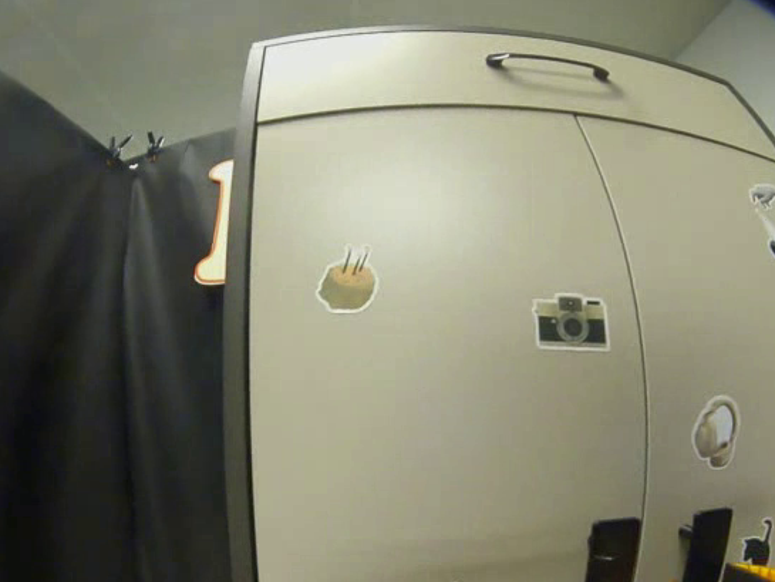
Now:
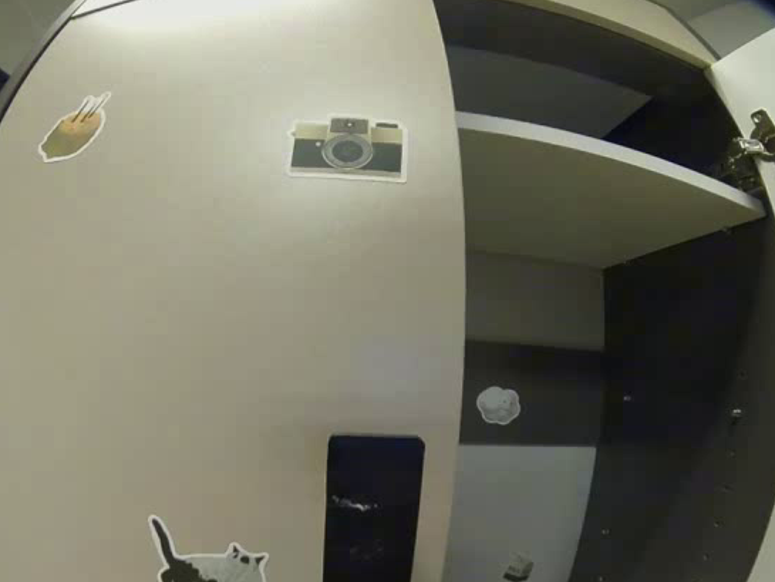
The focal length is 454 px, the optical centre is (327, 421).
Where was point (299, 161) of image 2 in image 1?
[543, 336]
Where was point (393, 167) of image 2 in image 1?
[601, 339]
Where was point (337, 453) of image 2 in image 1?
[596, 531]
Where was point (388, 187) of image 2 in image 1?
[601, 356]
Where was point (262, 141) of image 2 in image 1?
[512, 314]
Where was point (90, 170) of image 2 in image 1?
[377, 327]
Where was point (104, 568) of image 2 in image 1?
out of view
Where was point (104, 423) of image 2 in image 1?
[422, 523]
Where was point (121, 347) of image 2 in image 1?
[436, 471]
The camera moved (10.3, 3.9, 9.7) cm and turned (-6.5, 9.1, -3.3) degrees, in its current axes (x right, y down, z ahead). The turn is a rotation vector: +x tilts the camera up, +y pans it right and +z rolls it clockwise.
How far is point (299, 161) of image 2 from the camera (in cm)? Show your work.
In image 1: (543, 336)
Lens distortion: too large to triangulate
Estimated depth ≈ 15.4 cm
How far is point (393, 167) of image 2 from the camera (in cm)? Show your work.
In image 1: (601, 339)
Lens distortion: too large to triangulate
Estimated depth ≈ 15.3 cm
